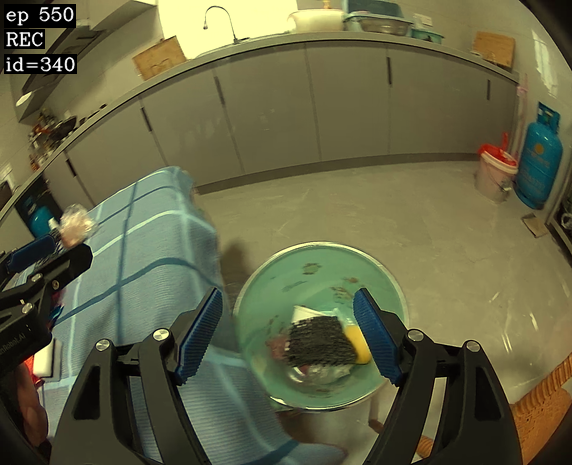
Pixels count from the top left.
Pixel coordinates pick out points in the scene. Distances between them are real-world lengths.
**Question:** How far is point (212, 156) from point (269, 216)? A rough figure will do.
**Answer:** approx. 470 mm

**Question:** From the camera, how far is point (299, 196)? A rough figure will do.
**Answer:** approx. 1108 mm

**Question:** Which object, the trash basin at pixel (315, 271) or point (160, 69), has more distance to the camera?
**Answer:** point (160, 69)

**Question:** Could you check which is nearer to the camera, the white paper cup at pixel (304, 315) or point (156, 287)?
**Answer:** point (156, 287)

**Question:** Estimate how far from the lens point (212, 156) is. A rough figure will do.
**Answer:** approx. 1106 mm

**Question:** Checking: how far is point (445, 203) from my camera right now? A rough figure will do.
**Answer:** approx. 902 mm

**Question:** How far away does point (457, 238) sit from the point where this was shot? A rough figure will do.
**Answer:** approx. 746 mm

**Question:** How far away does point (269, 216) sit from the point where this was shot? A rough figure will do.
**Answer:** approx. 1041 mm

